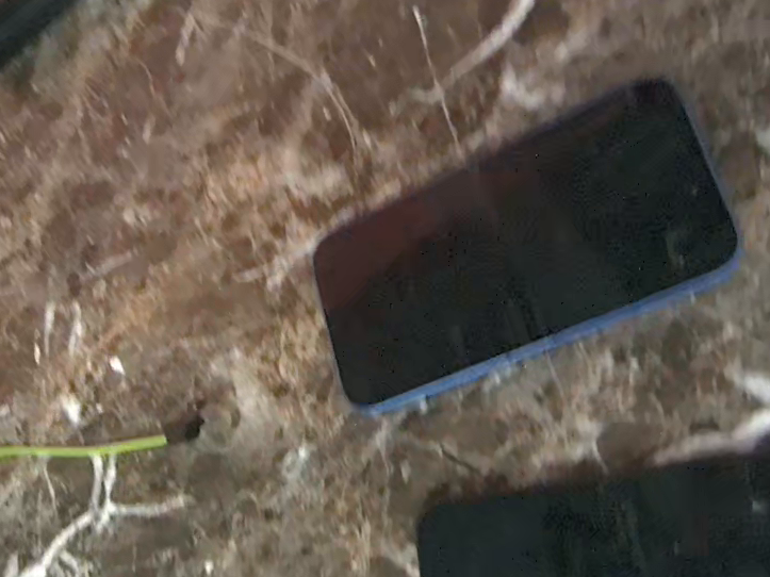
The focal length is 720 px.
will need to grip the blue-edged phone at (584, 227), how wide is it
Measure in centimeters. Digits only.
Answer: 7.0
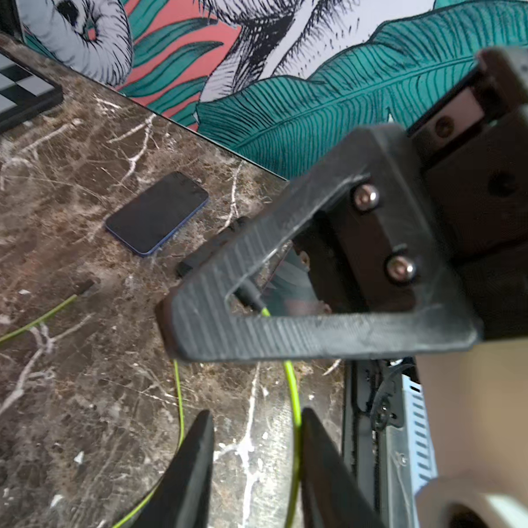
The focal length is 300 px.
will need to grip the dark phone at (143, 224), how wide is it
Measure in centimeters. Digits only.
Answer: 7.4
